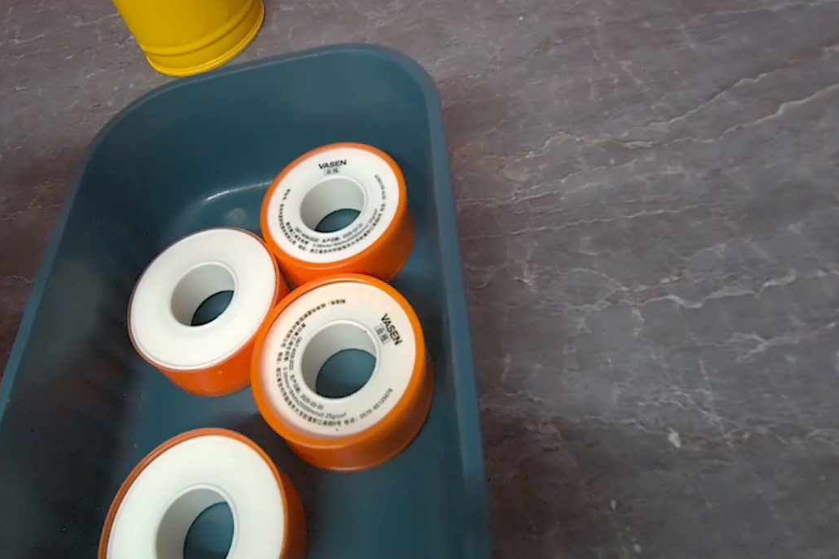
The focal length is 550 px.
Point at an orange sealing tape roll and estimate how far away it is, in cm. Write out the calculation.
Position in the image: (350, 432)
Edges: (318, 281), (363, 469)
Apparent size = √((363 − 318)² + (469 − 281)²) = 193 px
True size ≈ 7.3 cm
Distance from the camera = focal length × true size ÷ apparent size = 550 × 7.3 ÷ 193 = 20.8 cm
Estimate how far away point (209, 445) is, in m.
0.210
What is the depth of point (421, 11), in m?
0.356
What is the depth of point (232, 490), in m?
0.200
